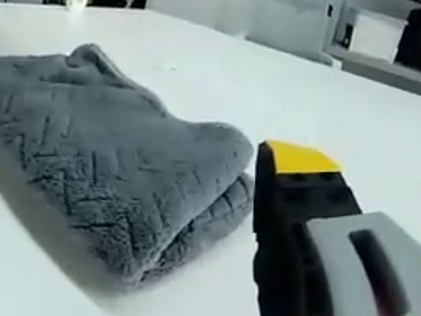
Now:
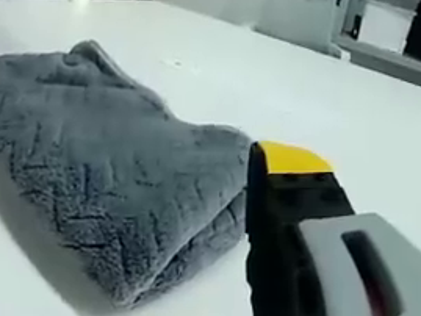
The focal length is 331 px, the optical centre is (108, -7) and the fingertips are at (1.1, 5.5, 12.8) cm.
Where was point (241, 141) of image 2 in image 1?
[236, 137]
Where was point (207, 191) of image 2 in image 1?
[205, 178]
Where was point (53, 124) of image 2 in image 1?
[61, 118]
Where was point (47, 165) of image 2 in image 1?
[57, 153]
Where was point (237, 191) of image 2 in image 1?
[232, 180]
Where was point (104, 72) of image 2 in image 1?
[104, 74]
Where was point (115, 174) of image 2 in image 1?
[120, 161]
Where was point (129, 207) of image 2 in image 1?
[134, 189]
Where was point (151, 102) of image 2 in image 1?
[149, 101]
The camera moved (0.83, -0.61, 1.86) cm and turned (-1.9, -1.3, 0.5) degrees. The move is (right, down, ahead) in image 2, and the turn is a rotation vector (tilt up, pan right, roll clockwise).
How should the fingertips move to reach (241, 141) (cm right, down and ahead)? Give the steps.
Same point in image 1: (236, 137)
Lens distortion: too large to triangulate
Depth ≈ 22.7 cm
Right of the camera ≈ 10.5 cm
Down from the camera ≈ 11.7 cm
From the fingertips = (right, down, depth) - fingertips = (10.5, 11.7, 22.7) - (1.1, 5.5, 12.8) = (9.4, 6.2, 9.9) cm
Is that point where the fingertips would close? no
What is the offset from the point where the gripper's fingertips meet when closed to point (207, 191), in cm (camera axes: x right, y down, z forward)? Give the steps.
Same point in image 1: (205, 178)
Lens distortion: too large to triangulate
Depth ≈ 16.1 cm
Right of the camera ≈ 5.7 cm
Down from the camera ≈ 11.5 cm
From the fingertips = (right, down, depth) - fingertips = (5.7, 11.5, 16.1) - (1.1, 5.5, 12.8) = (4.6, 6.0, 3.3) cm
Is that point where the fingertips would close? no
